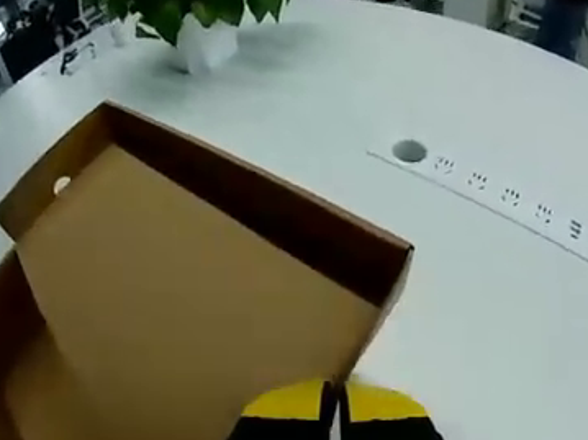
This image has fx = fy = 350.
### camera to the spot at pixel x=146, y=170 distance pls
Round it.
10 in, roughly.

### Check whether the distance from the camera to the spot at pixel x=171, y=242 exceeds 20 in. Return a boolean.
false

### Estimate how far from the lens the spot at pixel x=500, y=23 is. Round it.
Somewhere near 90 in.

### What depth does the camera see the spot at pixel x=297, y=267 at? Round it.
The camera is 7 in from the spot at pixel x=297, y=267.

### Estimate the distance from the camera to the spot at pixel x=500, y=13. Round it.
I'd estimate 87 in.

